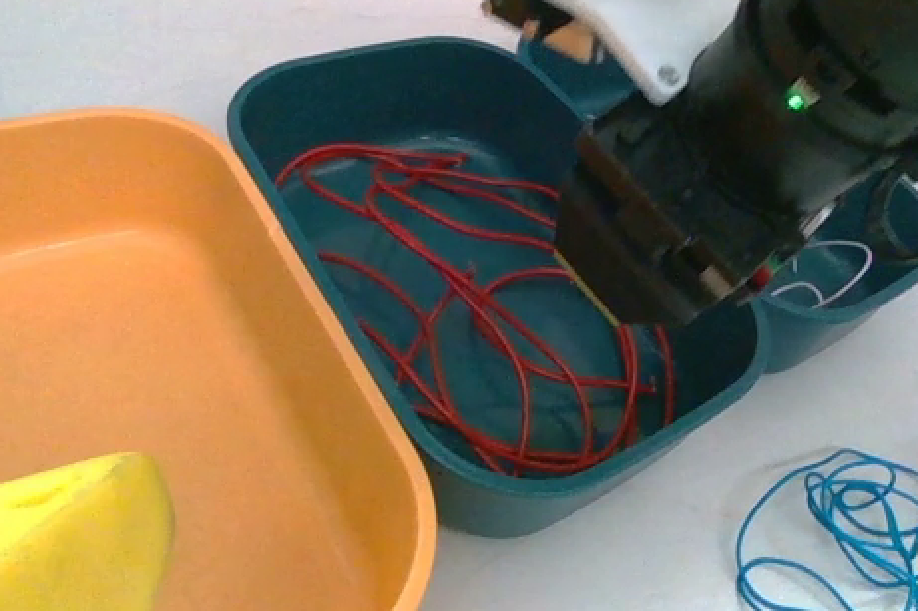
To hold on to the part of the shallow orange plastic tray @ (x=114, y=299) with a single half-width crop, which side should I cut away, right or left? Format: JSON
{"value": "right"}
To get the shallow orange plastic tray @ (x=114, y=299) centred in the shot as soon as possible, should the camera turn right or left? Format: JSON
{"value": "left"}
